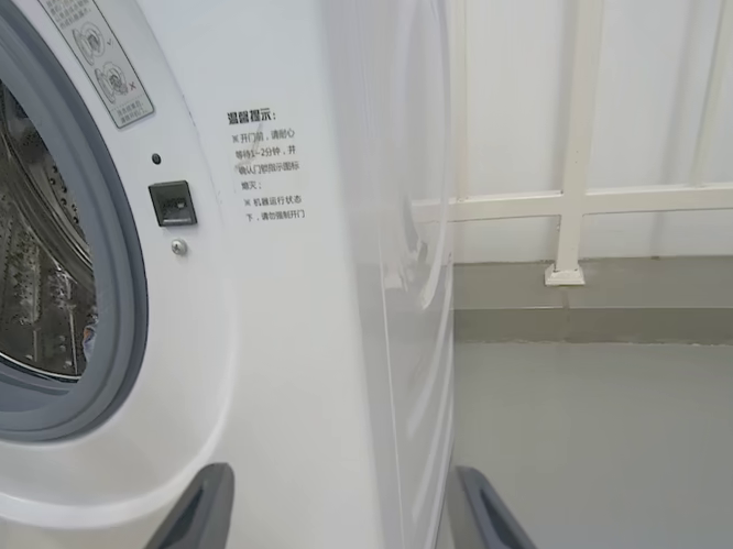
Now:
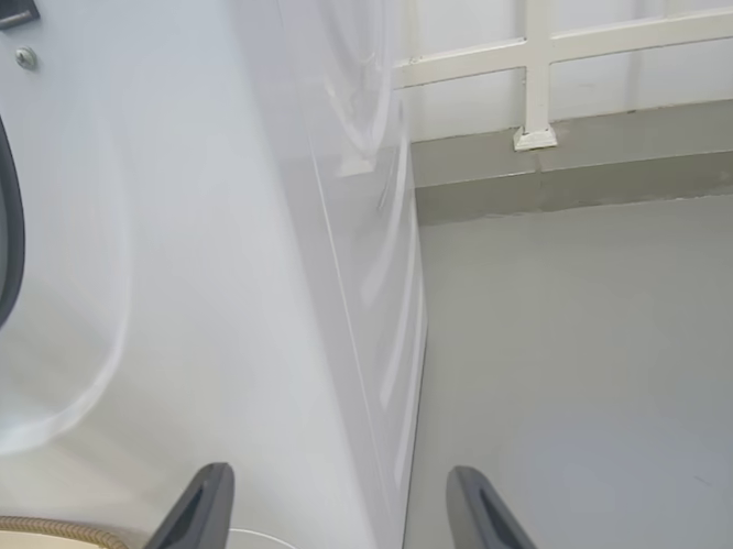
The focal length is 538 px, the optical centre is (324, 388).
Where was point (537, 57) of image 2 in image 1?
[572, 208]
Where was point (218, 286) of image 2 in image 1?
[298, 425]
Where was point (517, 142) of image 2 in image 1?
[548, 278]
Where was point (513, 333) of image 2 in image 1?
[533, 457]
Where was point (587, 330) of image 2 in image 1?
[603, 462]
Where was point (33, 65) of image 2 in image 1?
[184, 252]
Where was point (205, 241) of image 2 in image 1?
[295, 392]
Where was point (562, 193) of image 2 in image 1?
[587, 328]
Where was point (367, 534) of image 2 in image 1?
out of view
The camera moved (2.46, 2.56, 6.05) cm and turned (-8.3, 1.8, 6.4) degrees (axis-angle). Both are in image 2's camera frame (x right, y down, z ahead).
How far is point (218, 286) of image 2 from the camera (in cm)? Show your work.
Same point in image 1: (298, 425)
Lens distortion: small
Corrected for the turn = (298, 425) rotated by (8.3, -1.8, -6.4) degrees = (281, 351)
Disparity in y = 351 - 286 = 65 px
Pixels from centre = 351 - 388 = -37 px
Depth = (focal length × move down - pixels from centre × move ahead) / disparity = (538 × 2.56 - (-37) × 6.05) / 65 = (1377.28 - (-223.85)) / 65 = 1601.13 / 65 = 24.6 cm
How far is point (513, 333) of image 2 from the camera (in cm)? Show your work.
Same point in image 1: (533, 457)
Lens distortion: small
Corrected for the turn = (533, 457) rotated by (8.3, -1.8, -6.4) degrees = (515, 356)
Disparity in y = 356 - 333 = 23 px
Pixels from centre = 356 - 388 = -32 px
Depth = (focal length × move down - pixels from centre × move ahead) / disparity = (538 × 2.56 - (-32) × 6.05) / 23 = (1377.28 - (-193.6)) / 23 = 1570.88 / 23 = 68.3 cm
